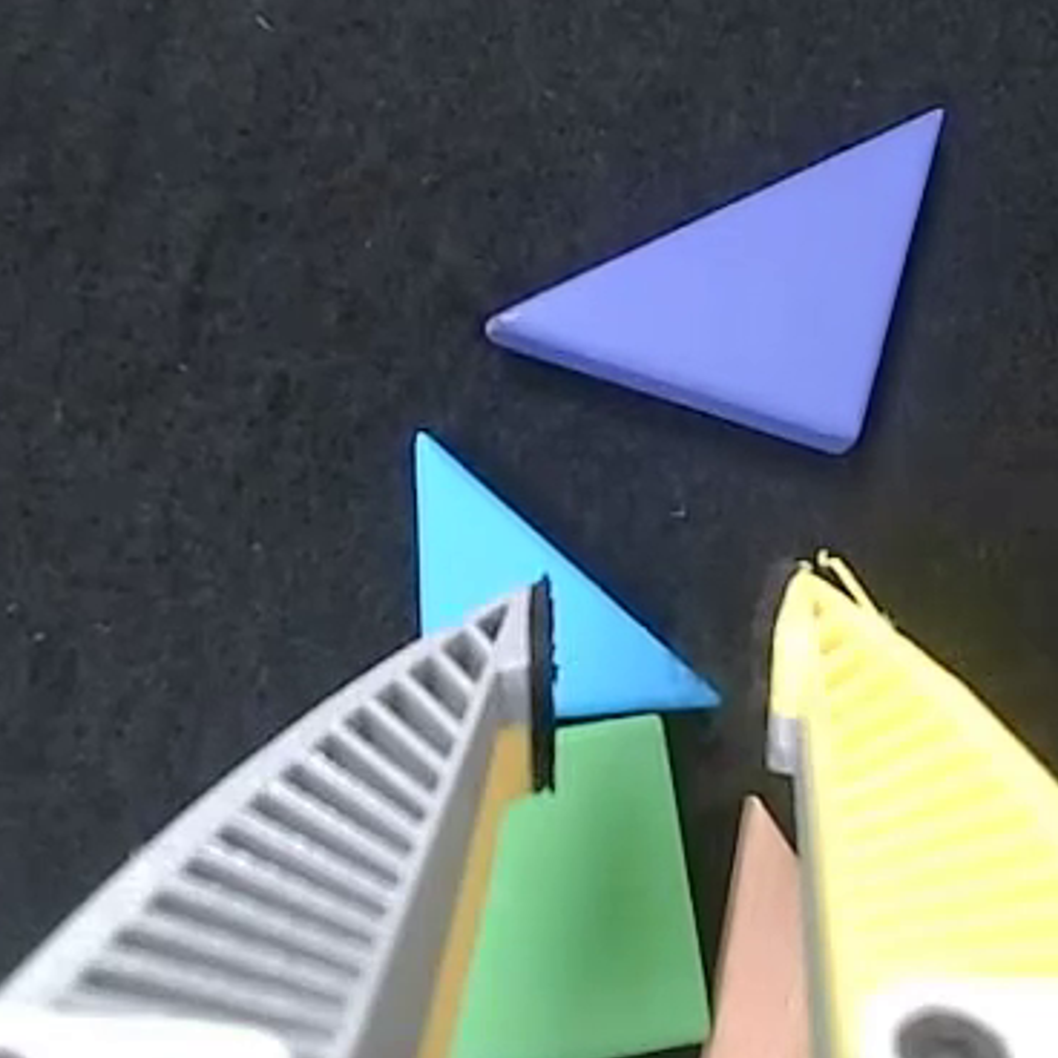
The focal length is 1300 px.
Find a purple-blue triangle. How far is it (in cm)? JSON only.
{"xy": [746, 314], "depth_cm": 16.2}
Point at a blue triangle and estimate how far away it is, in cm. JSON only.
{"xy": [478, 550], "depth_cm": 15.2}
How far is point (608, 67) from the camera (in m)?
0.177
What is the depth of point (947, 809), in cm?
9.9
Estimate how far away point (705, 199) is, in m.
0.174
